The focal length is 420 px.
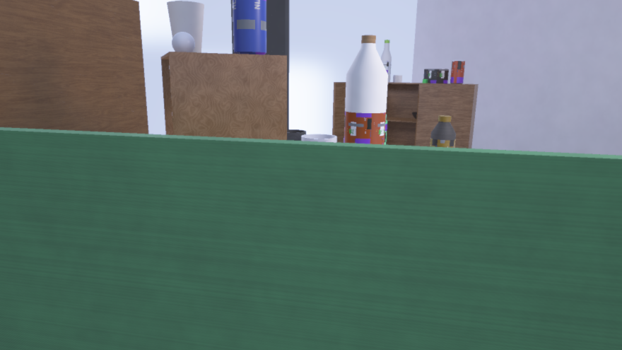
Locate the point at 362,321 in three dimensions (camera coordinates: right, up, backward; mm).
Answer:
(53, -148, -423)

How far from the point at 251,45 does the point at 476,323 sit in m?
0.575

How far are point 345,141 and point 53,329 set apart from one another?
61.4cm

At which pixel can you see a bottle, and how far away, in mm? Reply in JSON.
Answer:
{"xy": [366, 96], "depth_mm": 856}

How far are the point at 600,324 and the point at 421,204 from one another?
19.3cm

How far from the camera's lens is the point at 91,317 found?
0.489 meters

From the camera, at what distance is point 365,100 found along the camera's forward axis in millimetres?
858

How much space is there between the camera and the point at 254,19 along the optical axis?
74.0 cm

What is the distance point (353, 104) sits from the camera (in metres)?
0.871

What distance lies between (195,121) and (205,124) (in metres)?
0.017

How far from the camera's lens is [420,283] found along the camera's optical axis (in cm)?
40.3

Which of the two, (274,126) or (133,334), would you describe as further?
(274,126)

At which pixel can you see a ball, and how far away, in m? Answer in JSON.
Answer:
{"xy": [183, 42], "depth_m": 0.779}

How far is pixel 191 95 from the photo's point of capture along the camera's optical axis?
707mm

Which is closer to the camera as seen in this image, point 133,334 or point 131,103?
point 133,334

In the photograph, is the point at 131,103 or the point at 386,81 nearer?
the point at 386,81

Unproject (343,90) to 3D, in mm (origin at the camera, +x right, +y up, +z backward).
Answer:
(173, 455, -2243)

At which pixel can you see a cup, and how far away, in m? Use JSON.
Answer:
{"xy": [187, 20], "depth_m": 0.815}

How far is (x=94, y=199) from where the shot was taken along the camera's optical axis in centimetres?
45.1

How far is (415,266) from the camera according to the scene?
1.311ft
